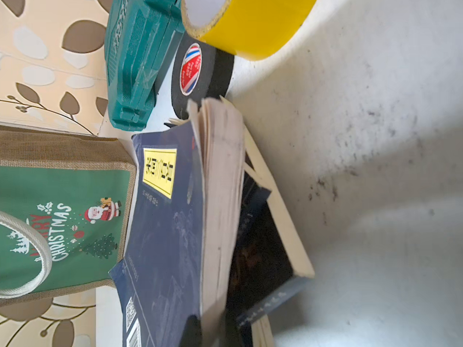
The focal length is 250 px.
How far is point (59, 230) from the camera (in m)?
0.43
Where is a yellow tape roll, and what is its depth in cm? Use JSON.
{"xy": [260, 16], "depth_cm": 14.4}
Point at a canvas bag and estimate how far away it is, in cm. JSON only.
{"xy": [38, 198], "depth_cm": 39.2}
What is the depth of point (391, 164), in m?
0.11
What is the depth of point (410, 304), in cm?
9.9
